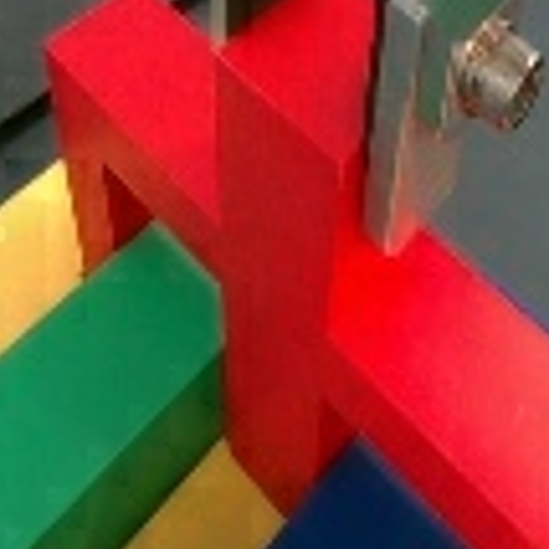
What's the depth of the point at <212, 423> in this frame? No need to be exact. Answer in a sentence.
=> I'd estimate 21 cm.
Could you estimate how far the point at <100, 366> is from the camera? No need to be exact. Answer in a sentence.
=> I'd estimate 20 cm.
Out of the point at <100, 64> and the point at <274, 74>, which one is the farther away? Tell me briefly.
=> The point at <100, 64>, by depth.
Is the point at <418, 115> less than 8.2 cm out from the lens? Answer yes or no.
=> No.
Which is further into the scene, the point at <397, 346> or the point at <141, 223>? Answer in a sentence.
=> The point at <141, 223> is deeper.
